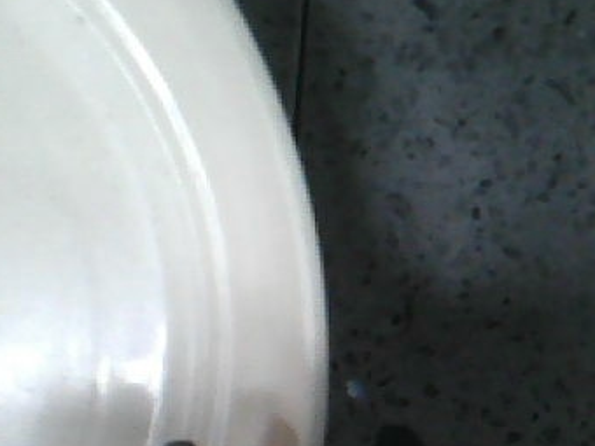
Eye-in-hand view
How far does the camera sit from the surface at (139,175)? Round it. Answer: 14 centimeters
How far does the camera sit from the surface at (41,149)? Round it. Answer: 14 centimeters
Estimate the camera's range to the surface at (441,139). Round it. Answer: 14 centimeters
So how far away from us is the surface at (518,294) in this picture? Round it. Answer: 14 centimeters
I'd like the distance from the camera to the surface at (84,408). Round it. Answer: 14 centimeters
